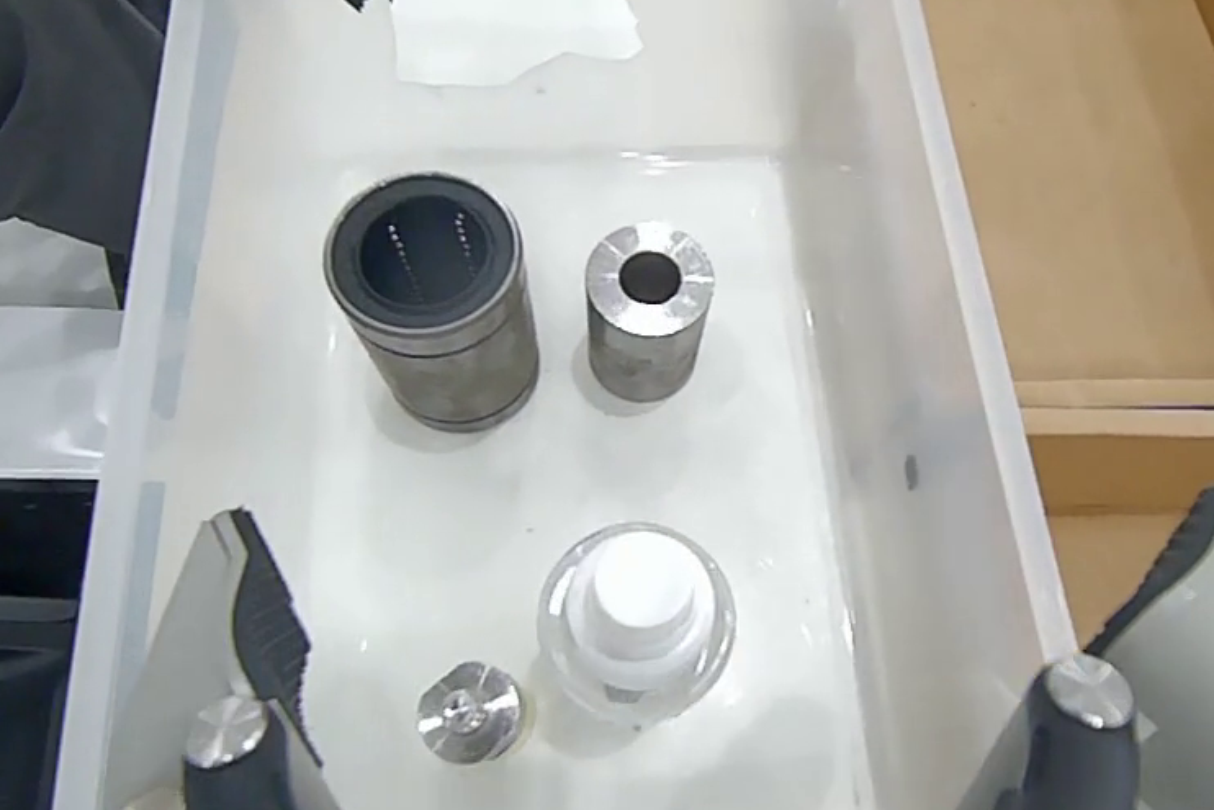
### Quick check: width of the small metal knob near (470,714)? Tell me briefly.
My estimate is 1.0 inches.

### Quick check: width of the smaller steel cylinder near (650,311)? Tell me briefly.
My estimate is 1.4 inches.

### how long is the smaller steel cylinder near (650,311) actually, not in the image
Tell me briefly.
2.4 inches.

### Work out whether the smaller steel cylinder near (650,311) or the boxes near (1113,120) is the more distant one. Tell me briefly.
The more distant is the boxes.

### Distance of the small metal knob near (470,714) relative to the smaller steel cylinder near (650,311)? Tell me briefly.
I get 4.7 inches.

